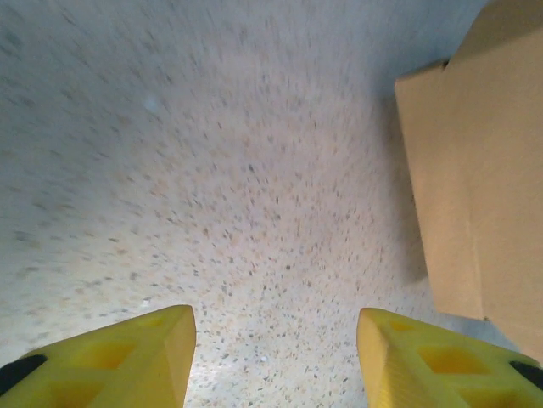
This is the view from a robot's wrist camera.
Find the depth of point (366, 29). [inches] 11.6 in
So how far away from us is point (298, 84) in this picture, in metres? 0.246 m
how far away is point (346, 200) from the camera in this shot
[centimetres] 27.1 cm
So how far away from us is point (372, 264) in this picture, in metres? 0.286 m
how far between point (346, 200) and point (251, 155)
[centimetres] 9.5 cm
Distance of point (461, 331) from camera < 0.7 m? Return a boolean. True
